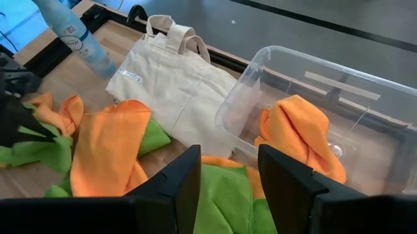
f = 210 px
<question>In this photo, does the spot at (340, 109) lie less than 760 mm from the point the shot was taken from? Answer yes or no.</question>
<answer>Yes</answer>
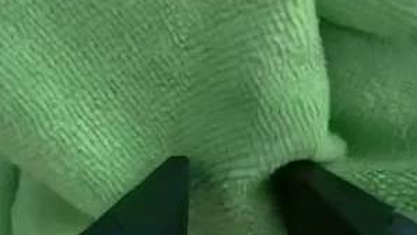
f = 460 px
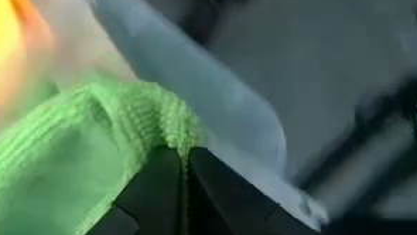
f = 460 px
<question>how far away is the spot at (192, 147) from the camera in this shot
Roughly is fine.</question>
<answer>About 104 mm</answer>
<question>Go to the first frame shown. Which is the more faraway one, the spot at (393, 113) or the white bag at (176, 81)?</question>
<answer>The white bag at (176, 81)</answer>
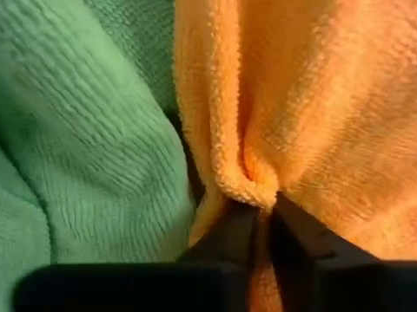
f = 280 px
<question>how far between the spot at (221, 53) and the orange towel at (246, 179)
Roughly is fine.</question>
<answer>About 40 mm</answer>
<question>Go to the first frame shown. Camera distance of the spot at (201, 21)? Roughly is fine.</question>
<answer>About 1981 mm</answer>
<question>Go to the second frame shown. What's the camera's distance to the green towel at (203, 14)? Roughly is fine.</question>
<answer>About 94 mm</answer>
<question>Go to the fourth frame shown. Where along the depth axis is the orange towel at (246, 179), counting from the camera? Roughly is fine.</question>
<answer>About 93 mm</answer>
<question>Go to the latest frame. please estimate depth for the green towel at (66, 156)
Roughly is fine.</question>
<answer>About 92 mm</answer>
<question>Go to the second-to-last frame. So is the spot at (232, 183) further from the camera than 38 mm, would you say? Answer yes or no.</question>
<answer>Yes</answer>
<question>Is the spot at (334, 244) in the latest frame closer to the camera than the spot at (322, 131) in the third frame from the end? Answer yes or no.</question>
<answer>Yes</answer>
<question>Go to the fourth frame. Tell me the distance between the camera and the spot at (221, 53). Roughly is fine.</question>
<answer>About 79 mm</answer>
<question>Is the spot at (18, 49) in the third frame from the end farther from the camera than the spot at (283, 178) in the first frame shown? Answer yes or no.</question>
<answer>Yes</answer>
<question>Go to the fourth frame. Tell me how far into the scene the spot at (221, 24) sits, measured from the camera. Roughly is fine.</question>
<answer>About 77 mm</answer>
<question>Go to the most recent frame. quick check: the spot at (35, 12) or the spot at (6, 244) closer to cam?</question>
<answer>The spot at (35, 12)</answer>
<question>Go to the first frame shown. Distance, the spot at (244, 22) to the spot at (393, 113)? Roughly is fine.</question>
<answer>About 1781 mm</answer>
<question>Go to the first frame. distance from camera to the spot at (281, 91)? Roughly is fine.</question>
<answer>About 429 mm</answer>
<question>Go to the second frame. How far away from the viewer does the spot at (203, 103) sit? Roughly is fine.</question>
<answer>About 101 mm</answer>
